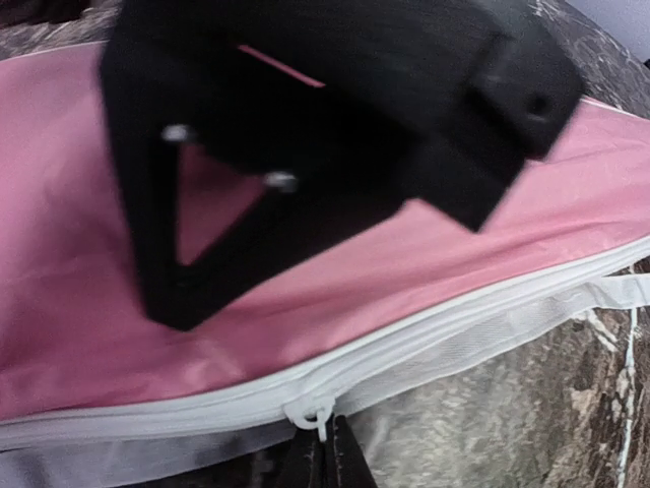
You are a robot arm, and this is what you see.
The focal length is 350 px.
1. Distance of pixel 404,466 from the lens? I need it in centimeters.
From where the picture was taken, pixel 404,466 is about 9.7 centimeters away.
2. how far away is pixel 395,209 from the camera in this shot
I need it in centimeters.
The distance between the lens and pixel 395,209 is 6.6 centimeters.
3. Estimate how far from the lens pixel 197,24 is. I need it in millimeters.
Along the camera's viewing axis, pixel 197,24 is 41 millimeters out.
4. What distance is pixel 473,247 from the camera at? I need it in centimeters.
The distance from the camera to pixel 473,247 is 12.2 centimeters.
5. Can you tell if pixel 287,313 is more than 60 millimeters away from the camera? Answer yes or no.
yes
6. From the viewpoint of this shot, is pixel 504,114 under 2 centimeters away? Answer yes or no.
no
